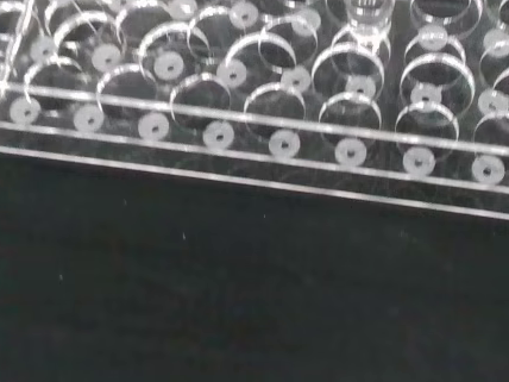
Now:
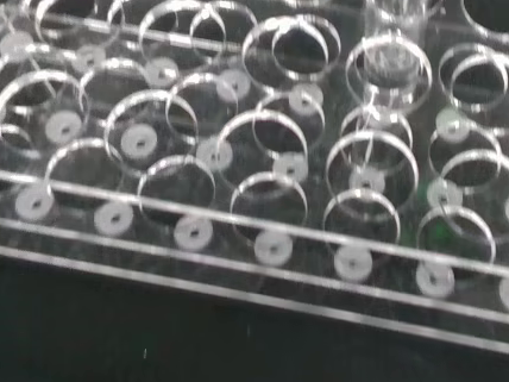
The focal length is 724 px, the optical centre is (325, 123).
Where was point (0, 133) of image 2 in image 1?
[59, 63]
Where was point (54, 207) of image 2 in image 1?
[105, 121]
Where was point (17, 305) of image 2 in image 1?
[84, 198]
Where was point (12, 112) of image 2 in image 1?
[64, 47]
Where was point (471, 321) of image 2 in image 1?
[445, 191]
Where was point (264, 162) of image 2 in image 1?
[270, 76]
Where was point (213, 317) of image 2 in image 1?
[238, 199]
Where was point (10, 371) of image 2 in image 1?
[83, 247]
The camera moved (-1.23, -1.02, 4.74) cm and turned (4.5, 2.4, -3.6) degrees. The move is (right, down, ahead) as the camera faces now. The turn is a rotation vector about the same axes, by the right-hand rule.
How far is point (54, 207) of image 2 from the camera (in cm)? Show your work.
In image 1: (105, 121)
Lens distortion: small
Without the rotation = (105, 121) rotated by (-4.5, -2.4, 3.6) degrees = (70, 163)
Disparity in y = 163 - 207 = -44 px
Pixels from centre = 163 - 123 = 40 px
Depth = (focal length × move down - pixels from centre × move ahead) / disparity = (724 × (-1.02) - 40 × 4.74) / (-44) = (-738.48 - 189.6) / (-44) = -928.08 / (-44) = 21.1 cm
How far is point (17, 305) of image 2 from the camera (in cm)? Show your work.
In image 1: (84, 198)
Lens distortion: small
Without the rotation = (84, 198) rotated by (-4.5, -2.4, 3.6) degrees = (41, 241)
Disparity in y = 241 - 305 = -64 px
Pixels from centre = 241 - 123 = 118 px
Depth = (focal length × move down - pixels from centre × move ahead) / disparity = (724 × (-1.02) - 118 × 4.74) / (-64) = (-738.48 - 559.32) / (-64) = -1297.8 / (-64) = 20.3 cm
